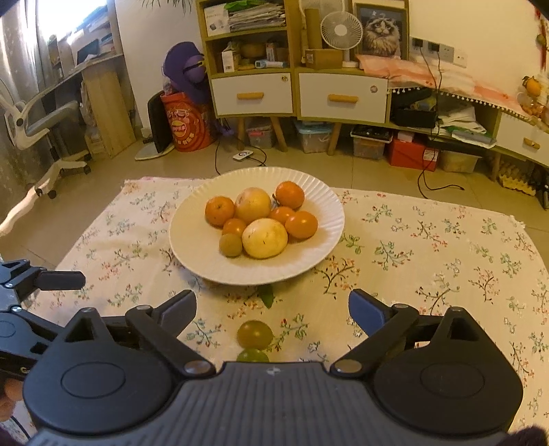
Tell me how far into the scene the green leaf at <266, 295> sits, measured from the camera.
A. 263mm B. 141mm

A

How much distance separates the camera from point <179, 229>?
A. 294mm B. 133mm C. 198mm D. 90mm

A

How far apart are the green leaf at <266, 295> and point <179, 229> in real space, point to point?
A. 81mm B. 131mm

B

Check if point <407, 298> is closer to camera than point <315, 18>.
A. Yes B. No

A

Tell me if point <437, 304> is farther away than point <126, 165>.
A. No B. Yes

A

